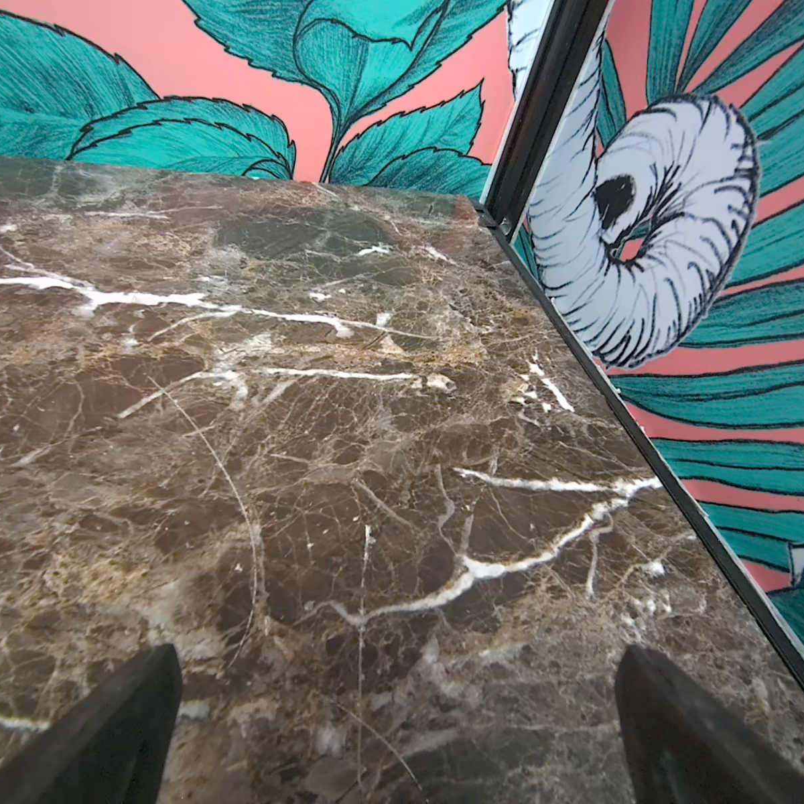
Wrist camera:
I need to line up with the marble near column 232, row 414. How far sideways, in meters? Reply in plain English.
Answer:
The TCP must translate sideways to align with the marble near column 232, row 414, by 0.074 meters left.
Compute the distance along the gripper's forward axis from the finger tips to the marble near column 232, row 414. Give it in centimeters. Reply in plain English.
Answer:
For the fingertips to be even with the marble near column 232, row 414, the arm must advance 13.0 centimeters.
